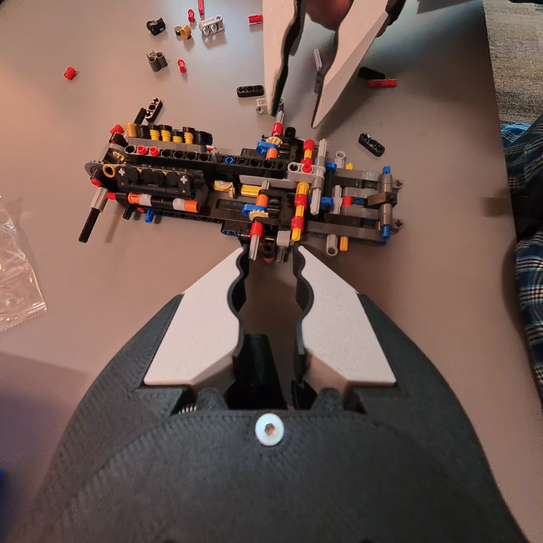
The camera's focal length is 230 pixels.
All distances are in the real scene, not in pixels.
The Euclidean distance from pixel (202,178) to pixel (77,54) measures 21.2 cm.
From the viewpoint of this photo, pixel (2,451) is 13.0 cm away.
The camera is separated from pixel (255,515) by 3.8 cm.
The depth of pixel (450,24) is 22.0 cm.
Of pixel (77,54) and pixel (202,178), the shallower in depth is pixel (202,178).
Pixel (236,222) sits 15.4 cm from the camera.
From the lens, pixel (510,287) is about 15.2 cm away.
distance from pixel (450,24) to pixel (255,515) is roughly 37.6 cm
